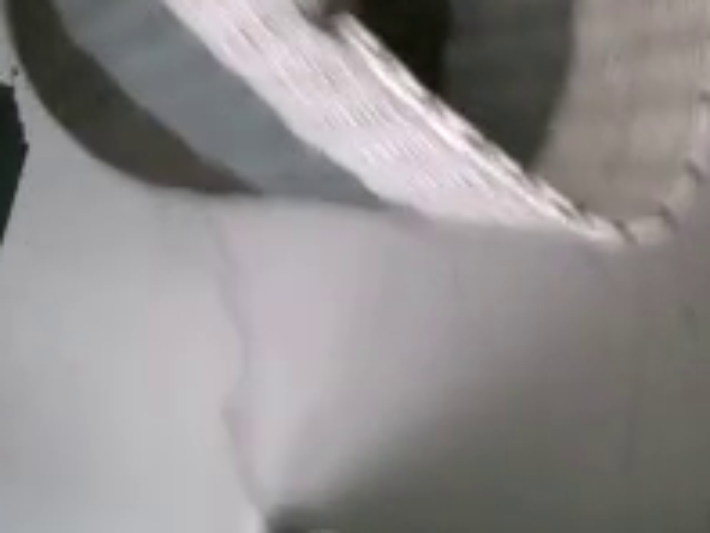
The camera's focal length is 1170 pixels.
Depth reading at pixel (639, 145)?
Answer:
28.7 inches.
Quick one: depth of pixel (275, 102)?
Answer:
27.2 inches.
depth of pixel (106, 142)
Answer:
36.0 inches.
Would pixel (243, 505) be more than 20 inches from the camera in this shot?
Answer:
Yes.
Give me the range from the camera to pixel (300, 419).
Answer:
41.3 inches.
